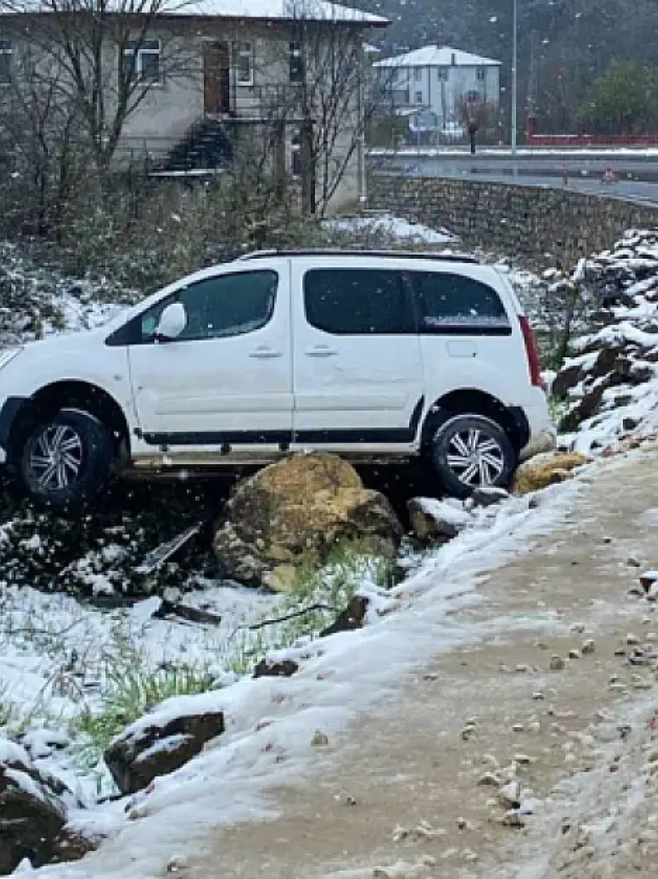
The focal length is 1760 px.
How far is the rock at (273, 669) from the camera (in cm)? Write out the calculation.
Endpoints: (253, 669), (299, 666)
Real span ≈ 19.0 cm
Apparent span = √((299 − 253)² + (669 − 666)²) = 46 px
Depth = focal length × real span ÷ apparent span = 1760 × 19.0 ÷ 46 = 727.0 cm
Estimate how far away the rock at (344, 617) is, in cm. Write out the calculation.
Endpoints: (359, 594), (323, 636)
Real span ≈ 25.4 cm
Apparent span = √((359 − 323)² + (636 − 594)²) = 55 px
Depth = focal length × real span ÷ apparent span = 1760 × 25.4 ÷ 55 = 812.8 cm
